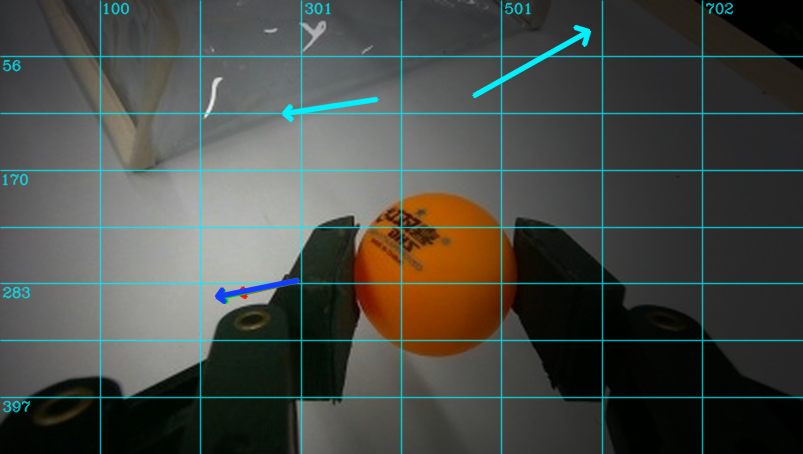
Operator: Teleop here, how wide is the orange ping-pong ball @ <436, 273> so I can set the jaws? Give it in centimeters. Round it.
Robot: 3 cm.
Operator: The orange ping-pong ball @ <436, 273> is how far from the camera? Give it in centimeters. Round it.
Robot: 7 cm.
